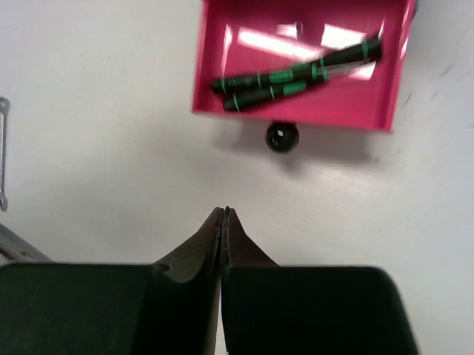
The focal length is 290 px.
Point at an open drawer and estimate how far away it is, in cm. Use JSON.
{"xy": [215, 52], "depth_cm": 28.1}
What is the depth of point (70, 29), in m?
0.444
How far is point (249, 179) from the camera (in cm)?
34.1
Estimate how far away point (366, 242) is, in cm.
29.8
